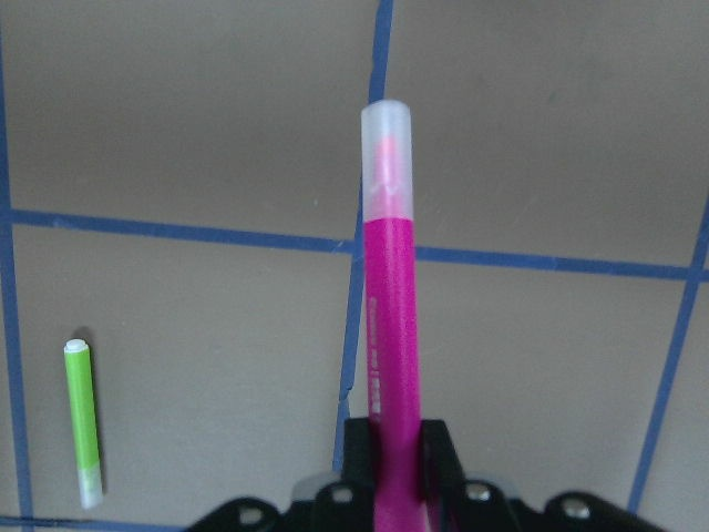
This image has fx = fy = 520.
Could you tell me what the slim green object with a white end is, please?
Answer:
A green marker or pen
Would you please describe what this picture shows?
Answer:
A black gripper holds a bright pink marker with a translucent cap above a grey surface marked with blue lines, while a green marker lies to the left.
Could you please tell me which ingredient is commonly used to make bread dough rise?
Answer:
Yeast
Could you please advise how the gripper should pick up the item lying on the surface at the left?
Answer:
Close the fingers gently across its narrow middle, then lift it straight up.
distance from camera to point <152, 482>? Round it.
Answer:
15 inches
the pink pen at <387, 287> vs point <219, 368>, which is further away
Answer:
point <219, 368>
